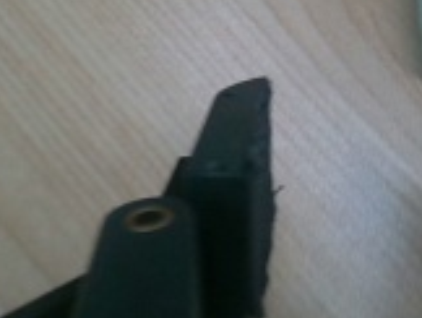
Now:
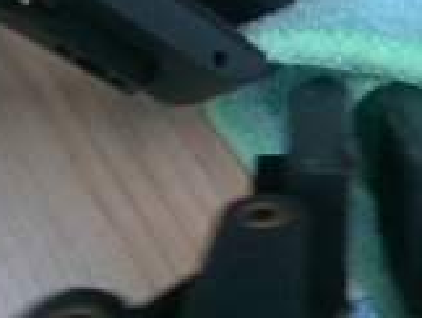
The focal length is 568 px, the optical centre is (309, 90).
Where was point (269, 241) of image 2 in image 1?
on the gripper
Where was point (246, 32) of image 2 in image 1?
moved
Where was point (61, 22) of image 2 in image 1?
moved
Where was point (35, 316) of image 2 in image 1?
on the gripper
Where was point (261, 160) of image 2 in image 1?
on the gripper
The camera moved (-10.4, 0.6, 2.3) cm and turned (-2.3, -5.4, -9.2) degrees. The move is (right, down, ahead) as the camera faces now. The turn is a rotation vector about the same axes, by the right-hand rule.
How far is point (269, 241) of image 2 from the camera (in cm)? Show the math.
Match in image 1: it moves with the camera, so can't triangulate
Estimated depth ≈ 6.0 cm
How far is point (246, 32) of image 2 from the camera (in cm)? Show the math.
Match in image 1: it moved, so can't triangulate
Estimated depth ≈ 10.0 cm
